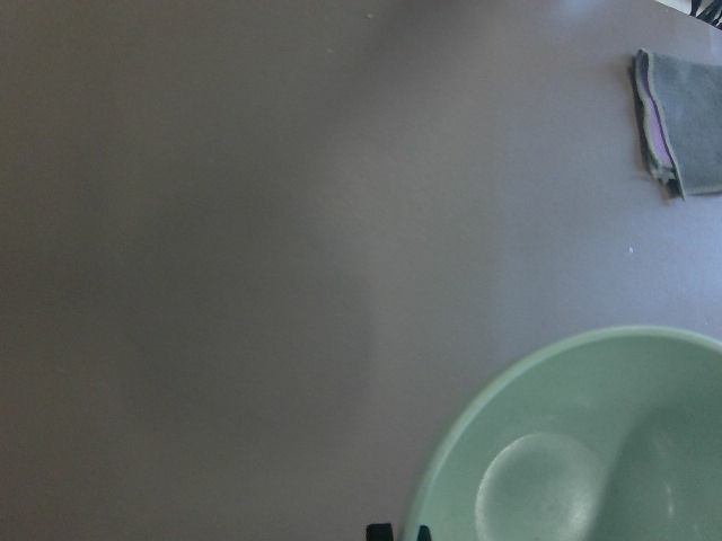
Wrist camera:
> Checking: how far is point <560, 191> from my camera right now? (in centimetres)
38.8
> Identify whichever of point <395, 250> and point <698, 451> lies farther from the camera.
point <395, 250>
> How far into the scene is point <426, 390>, counting from the camera? (in centimetres)
31.1
> Estimate how far from the lens point <123, 163> is. (in centimetres)
27.1
